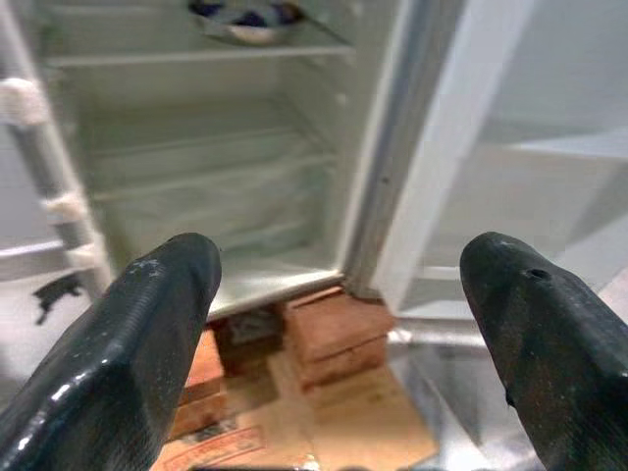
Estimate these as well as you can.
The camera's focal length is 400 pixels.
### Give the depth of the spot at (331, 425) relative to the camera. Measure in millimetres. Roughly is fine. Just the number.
829

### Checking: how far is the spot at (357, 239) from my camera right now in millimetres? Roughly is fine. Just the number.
727

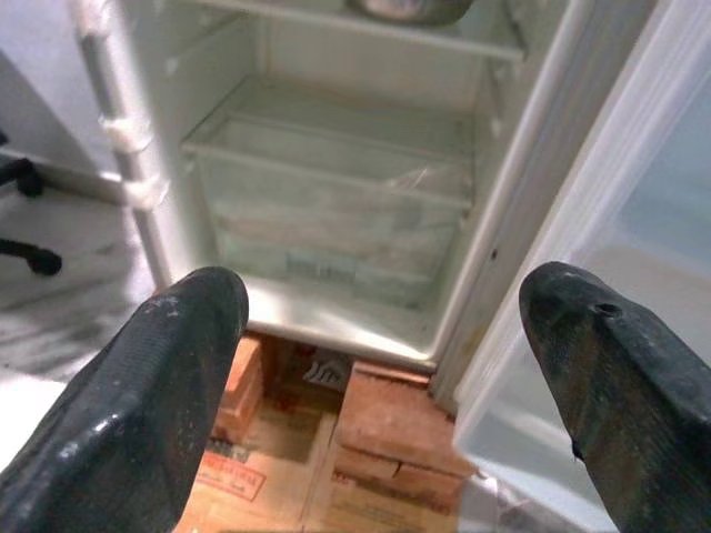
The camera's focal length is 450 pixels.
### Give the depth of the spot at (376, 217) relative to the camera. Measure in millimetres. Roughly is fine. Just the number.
611

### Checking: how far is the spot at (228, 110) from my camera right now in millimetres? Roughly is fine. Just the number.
672

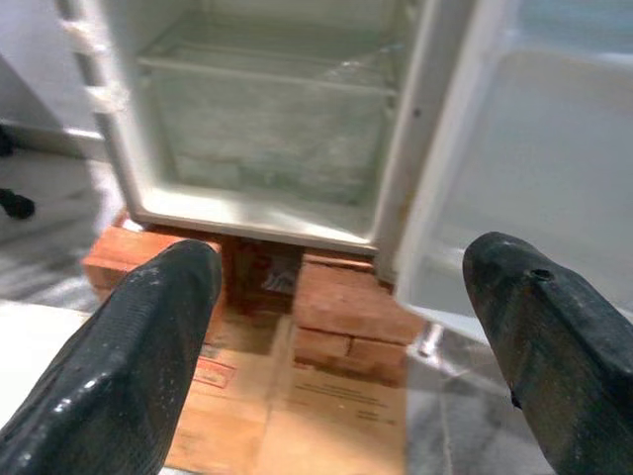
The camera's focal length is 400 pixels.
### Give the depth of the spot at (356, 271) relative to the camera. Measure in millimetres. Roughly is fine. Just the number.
690

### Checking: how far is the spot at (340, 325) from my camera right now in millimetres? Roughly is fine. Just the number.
657

